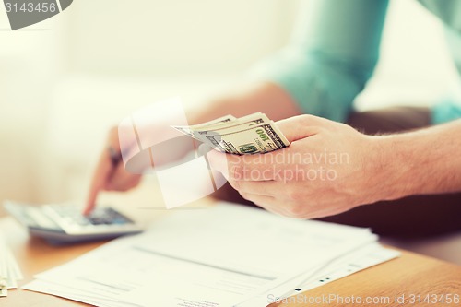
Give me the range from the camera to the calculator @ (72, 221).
Close to 90.5 cm.
